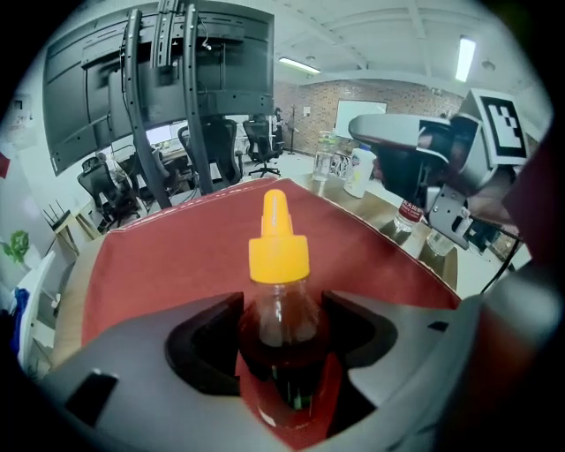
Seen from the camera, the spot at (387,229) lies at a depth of 0.30 meters.
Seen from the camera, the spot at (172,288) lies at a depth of 0.17 meters.
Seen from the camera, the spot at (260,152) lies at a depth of 2.21 meters.
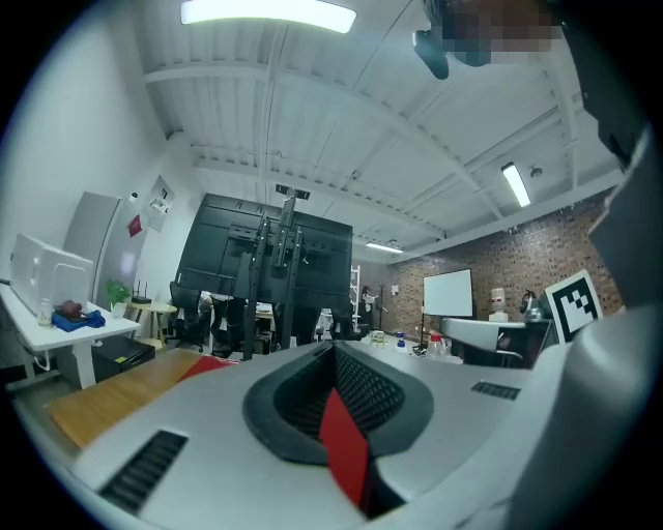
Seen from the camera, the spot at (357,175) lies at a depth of 2.49 meters.
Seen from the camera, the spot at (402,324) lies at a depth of 4.66 meters.
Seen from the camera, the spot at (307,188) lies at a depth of 2.64 meters.
